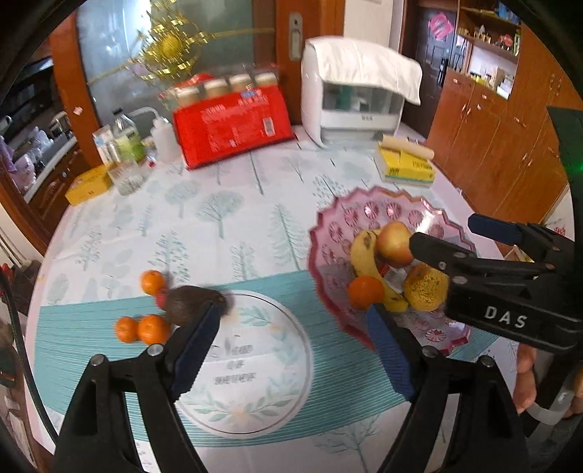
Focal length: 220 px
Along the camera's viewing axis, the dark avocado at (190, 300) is 0.249 metres out.
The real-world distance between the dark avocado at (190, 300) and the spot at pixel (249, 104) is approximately 0.455 metres.
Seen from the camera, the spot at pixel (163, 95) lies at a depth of 0.375 metres.
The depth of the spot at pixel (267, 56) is 0.478 metres.
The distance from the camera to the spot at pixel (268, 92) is 0.458 metres.
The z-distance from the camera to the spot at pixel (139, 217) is 0.405 metres.
